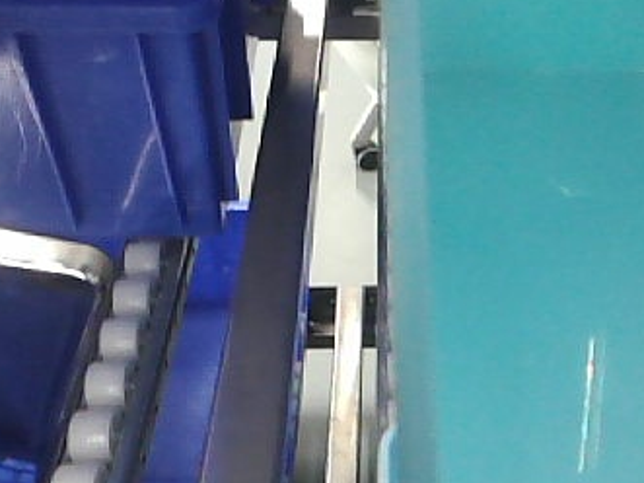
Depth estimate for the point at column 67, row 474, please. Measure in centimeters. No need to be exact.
49 centimeters.

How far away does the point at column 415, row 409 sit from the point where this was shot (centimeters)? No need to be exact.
12 centimeters.

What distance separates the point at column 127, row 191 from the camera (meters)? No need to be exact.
0.59 meters.

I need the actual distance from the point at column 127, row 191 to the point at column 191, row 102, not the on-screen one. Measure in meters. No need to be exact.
0.08 meters.

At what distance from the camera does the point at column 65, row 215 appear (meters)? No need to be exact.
0.60 meters.

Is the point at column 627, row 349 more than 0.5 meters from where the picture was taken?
No.

